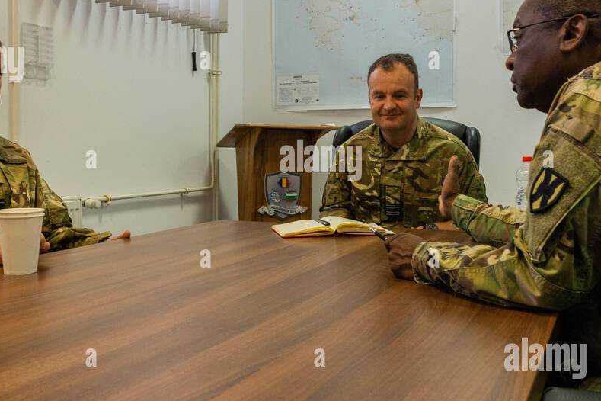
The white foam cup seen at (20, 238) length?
11 centimetres
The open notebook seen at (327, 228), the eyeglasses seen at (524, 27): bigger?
the open notebook
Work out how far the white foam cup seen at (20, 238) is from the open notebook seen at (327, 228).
72 centimetres
